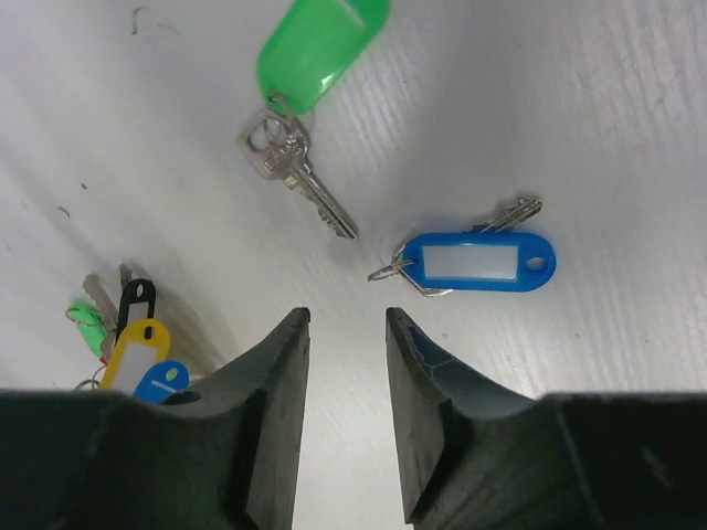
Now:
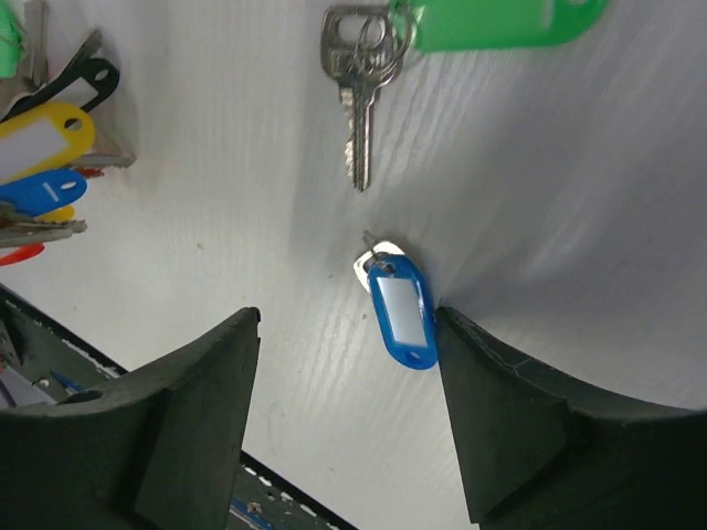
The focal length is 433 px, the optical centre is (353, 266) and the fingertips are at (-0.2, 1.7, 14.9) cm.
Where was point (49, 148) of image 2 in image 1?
[146, 361]
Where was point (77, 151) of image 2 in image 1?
[165, 350]
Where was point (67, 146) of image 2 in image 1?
[157, 351]
